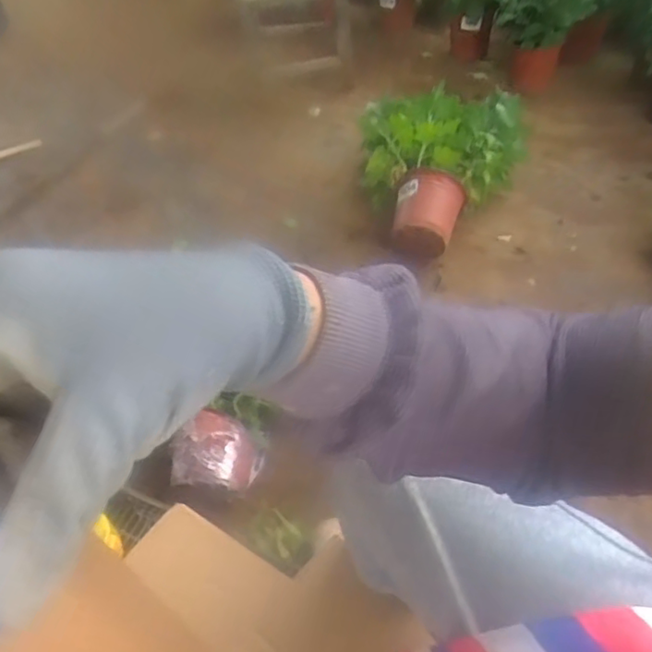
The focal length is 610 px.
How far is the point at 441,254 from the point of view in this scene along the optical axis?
4.378 ft

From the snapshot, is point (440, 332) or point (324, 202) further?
point (324, 202)

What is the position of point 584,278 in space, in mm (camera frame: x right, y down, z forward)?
(648, -119, 1525)

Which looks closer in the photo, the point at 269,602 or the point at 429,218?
the point at 269,602

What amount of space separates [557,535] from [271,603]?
0.336 metres

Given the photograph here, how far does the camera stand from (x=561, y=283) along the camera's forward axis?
1.531 m

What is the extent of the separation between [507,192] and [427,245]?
0.262 m

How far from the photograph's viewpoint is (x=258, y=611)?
0.642 m

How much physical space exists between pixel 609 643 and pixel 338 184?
1256 millimetres

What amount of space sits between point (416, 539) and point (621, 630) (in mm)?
148

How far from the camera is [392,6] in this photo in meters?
1.935

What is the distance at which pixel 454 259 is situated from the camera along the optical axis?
1.335m

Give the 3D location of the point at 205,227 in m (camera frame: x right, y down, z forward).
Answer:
(-0.280, -0.228, 1.410)

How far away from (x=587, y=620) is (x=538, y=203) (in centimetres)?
125.4

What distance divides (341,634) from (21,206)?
1.320 m

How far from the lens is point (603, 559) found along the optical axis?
442 mm

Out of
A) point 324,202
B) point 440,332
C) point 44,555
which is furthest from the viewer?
point 324,202

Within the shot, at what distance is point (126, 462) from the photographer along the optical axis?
0.163 metres

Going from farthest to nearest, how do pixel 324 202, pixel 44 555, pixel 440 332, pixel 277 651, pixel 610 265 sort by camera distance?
pixel 610 265
pixel 324 202
pixel 277 651
pixel 440 332
pixel 44 555

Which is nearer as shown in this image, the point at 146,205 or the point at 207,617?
the point at 207,617

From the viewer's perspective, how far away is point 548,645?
407mm

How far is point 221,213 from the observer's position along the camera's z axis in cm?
140.3

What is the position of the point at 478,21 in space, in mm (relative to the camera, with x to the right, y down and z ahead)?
(558, -1112, 2219)
